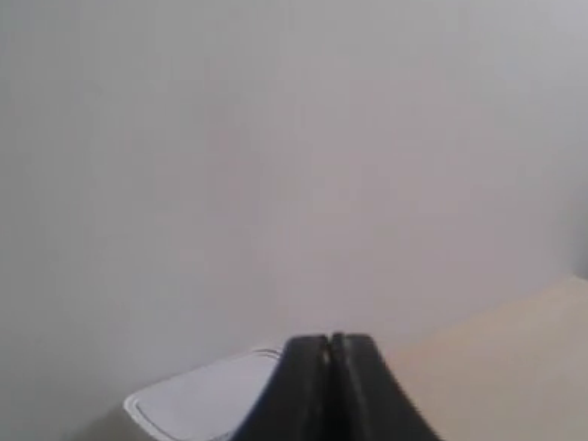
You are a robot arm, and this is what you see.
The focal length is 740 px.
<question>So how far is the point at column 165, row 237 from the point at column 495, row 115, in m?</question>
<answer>Around 0.472 meters, point to point.</answer>
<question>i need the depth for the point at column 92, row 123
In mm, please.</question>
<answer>About 673 millimeters.</answer>
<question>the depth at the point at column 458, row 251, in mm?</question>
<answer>Close to 975 millimeters.</answer>
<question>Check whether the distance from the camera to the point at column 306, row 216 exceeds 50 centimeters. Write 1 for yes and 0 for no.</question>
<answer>1</answer>
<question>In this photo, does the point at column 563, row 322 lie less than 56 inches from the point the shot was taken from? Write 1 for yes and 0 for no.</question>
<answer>1</answer>
